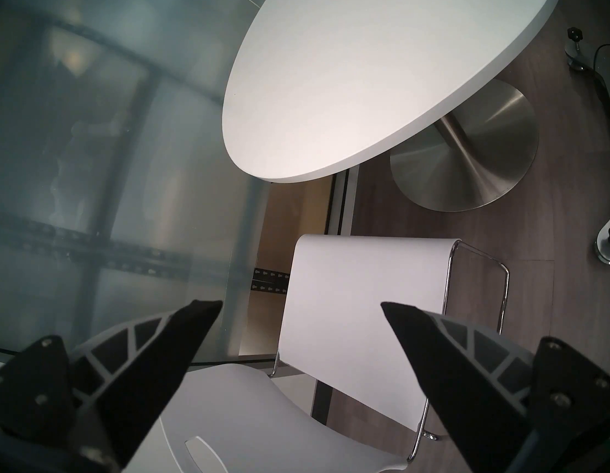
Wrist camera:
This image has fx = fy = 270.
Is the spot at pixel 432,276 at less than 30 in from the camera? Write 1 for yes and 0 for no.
1
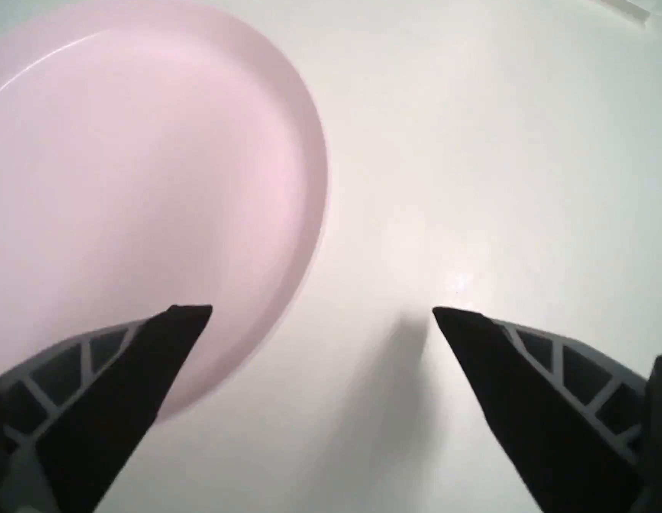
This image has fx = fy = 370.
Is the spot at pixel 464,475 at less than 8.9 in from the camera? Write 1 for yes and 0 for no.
1
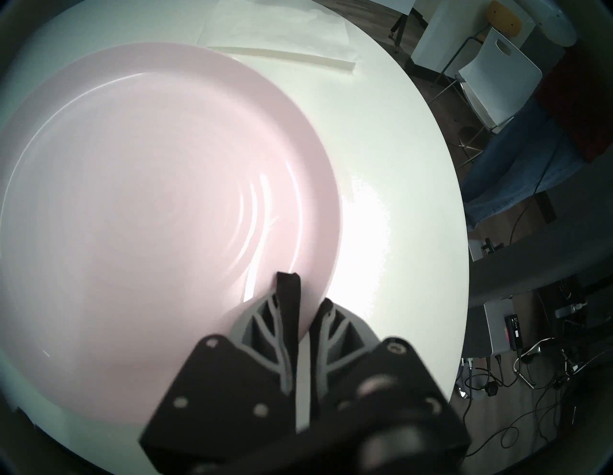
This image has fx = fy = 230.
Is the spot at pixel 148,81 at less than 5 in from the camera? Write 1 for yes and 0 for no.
0
